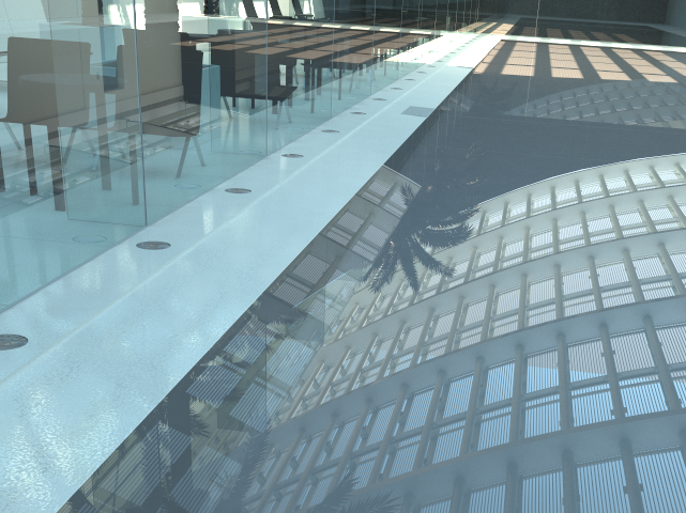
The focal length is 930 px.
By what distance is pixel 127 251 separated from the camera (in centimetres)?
543

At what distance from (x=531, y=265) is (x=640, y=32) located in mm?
32477

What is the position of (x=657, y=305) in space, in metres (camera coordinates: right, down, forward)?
(1.71, 0.26, 5.07)

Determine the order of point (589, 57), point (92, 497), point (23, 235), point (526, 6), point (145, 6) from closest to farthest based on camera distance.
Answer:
point (92, 497) < point (23, 235) < point (145, 6) < point (589, 57) < point (526, 6)

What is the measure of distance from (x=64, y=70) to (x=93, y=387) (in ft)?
6.22

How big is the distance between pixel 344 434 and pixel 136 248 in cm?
256

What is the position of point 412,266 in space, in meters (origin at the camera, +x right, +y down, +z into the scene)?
(0.41, 0.06, 5.58)

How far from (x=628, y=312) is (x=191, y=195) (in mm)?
3236

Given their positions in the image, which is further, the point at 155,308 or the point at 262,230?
the point at 262,230

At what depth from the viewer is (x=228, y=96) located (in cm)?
748

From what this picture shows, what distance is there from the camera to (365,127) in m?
11.0

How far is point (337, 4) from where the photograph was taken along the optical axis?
443 inches

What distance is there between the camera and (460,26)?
29250mm

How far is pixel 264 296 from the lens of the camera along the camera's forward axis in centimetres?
489

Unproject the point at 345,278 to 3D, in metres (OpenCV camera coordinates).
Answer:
(0.01, 0.13, 5.28)

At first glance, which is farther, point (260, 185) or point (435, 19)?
point (435, 19)

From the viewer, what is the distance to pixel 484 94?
15.7 metres

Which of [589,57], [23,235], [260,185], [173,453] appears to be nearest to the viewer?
[173,453]

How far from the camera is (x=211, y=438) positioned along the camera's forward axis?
3.26 m

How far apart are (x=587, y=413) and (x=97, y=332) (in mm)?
2141

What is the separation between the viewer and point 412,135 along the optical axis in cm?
1083

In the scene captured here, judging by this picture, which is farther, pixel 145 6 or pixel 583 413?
pixel 145 6

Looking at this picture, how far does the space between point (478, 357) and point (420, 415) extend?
0.73m
